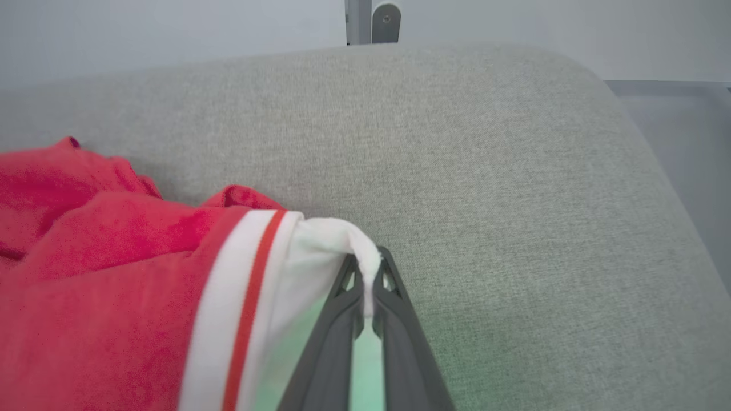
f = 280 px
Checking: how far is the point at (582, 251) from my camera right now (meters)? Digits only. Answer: 0.170
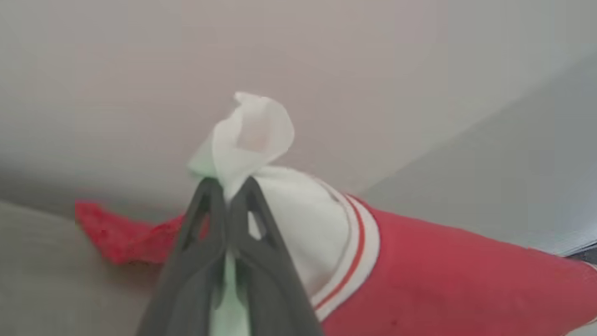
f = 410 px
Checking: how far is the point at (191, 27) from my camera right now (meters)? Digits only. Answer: 0.334
